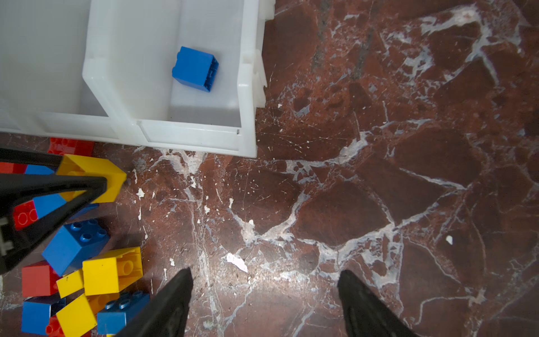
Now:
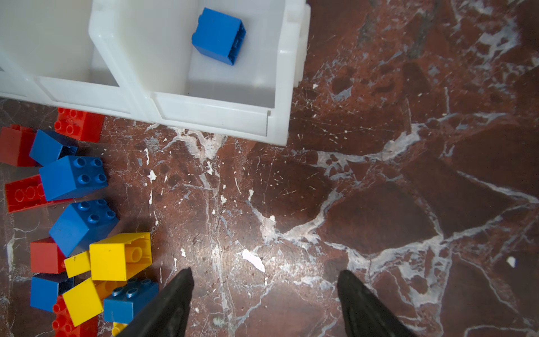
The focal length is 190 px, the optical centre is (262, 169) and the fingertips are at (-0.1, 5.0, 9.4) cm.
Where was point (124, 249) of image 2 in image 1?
[116, 262]
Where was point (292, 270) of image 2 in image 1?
[272, 267]
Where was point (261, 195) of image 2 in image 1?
[240, 202]
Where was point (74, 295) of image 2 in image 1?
[68, 312]
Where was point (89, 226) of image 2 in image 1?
[82, 245]
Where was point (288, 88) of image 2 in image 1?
[250, 111]
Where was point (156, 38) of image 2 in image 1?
[140, 75]
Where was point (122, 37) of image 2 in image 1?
[111, 78]
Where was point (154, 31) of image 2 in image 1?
[138, 69]
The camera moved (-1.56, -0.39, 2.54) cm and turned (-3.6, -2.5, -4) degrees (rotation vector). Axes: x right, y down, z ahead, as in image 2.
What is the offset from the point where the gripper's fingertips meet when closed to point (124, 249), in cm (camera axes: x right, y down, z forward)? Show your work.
In image 1: (116, 262)
Lens distortion: small, but non-square pixels can throw off triangulation
Estimated depth ≈ 17.3 cm
Right of the camera ≈ -12.6 cm
Down from the camera ≈ 6.8 cm
Offset = (right, down, depth) − fingertips = (-12.6, 6.8, 17.3) − (-0.1, 5.0, 9.4) = (-12.5, 1.8, 7.9) cm
Between the fingers? no
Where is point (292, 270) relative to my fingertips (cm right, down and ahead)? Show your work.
In image 1: (272, 267)
Lens distortion: small
With the camera's turn undone = (272, 267) rotated by (3.6, 2.5, 4) degrees = (274, 253)
Disparity in x = 274 − 292 = -18 px
Pixels from centre = 274 − 262 = 12 px
Depth = (focal length × move right − pixels from centre × move ahead) / disparity = (190 × (-1.56) − 12 × 2.54) / (-18) = (-296.4 − 30.48) / (-18) = -326.88 / (-18) = 18.2 cm
Right of the camera ≈ 2.8 cm
Down from the camera ≈ 9.0 cm
Offset = (right, down, depth) − fingertips = (2.8, 9.0, 18.2) − (-0.1, 5.0, 9.4) = (2.9, 4.0, 8.8) cm
Between the fingers? no
